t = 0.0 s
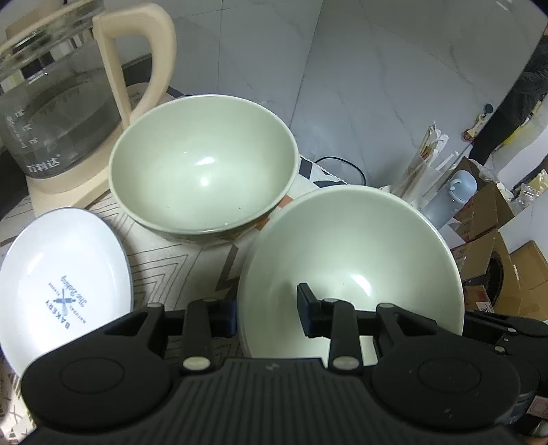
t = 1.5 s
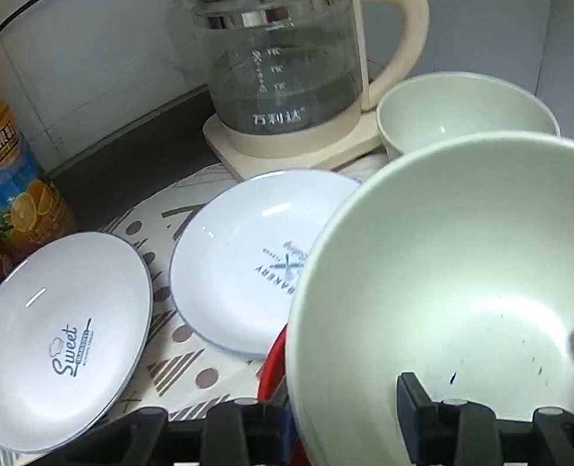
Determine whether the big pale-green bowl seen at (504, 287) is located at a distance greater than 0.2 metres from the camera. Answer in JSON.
{"answer": false}
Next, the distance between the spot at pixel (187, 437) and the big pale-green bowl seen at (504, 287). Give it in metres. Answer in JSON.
{"answer_m": 0.143}
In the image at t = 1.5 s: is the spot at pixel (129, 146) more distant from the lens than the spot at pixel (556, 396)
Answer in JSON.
{"answer": true}
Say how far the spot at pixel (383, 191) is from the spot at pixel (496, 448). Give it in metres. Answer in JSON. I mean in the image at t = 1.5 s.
{"answer_m": 0.097}
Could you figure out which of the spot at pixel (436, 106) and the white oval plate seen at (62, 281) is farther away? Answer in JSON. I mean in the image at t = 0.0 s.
{"answer": "spot at pixel (436, 106)"}
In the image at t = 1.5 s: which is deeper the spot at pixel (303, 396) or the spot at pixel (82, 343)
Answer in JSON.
{"answer": "spot at pixel (82, 343)"}
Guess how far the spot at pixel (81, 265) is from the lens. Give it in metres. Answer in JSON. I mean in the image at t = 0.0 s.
{"answer_m": 0.187}
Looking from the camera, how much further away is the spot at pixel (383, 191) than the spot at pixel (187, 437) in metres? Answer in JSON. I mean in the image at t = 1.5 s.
{"answer_m": 0.058}
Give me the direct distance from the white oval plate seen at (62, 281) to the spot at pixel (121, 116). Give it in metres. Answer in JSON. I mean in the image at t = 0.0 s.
{"answer_m": 0.171}
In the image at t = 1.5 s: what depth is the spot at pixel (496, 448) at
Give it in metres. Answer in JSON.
{"answer_m": 0.071}
